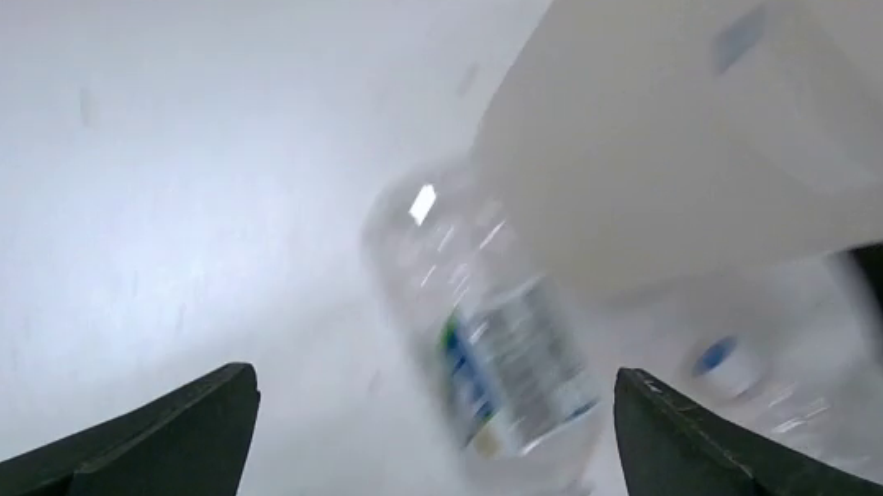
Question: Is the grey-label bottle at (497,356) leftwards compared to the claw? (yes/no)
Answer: no

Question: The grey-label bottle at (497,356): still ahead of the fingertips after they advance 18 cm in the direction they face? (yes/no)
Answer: no

